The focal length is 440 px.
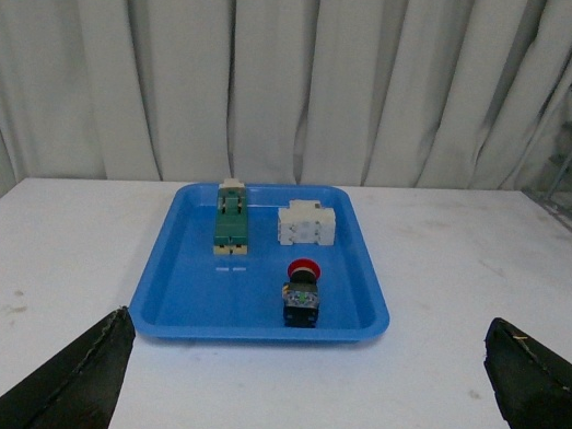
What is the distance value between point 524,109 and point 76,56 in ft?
2.228

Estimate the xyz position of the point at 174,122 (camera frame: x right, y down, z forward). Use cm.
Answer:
(-17.4, -14.4, 67.3)

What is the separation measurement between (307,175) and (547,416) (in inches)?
26.40

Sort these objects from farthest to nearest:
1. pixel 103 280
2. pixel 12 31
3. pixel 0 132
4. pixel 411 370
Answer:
1. pixel 0 132
2. pixel 12 31
3. pixel 103 280
4. pixel 411 370

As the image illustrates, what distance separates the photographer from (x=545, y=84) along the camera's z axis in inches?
26.27

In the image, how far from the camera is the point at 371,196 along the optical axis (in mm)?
744

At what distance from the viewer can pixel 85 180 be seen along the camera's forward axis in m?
0.742

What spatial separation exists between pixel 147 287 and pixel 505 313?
0.406 metres

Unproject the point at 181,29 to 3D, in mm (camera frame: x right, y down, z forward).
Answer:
(-145, -255, 596)

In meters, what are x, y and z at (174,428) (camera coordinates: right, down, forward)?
(-0.093, 0.178, 0.354)

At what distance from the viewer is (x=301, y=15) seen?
0.596 metres

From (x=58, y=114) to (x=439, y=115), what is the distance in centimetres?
60.1

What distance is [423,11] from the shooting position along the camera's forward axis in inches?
23.69

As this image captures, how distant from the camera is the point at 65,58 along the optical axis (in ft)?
2.038

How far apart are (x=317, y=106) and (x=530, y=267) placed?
371mm

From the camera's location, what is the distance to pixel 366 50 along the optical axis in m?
0.627

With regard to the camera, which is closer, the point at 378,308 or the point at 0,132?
the point at 378,308

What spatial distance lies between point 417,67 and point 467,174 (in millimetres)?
216

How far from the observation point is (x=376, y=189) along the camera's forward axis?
30.18 inches

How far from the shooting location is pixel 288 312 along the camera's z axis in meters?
0.451

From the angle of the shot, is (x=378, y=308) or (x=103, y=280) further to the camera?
(x=103, y=280)

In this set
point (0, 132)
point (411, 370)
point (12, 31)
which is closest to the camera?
point (411, 370)

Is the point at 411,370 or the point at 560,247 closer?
the point at 411,370
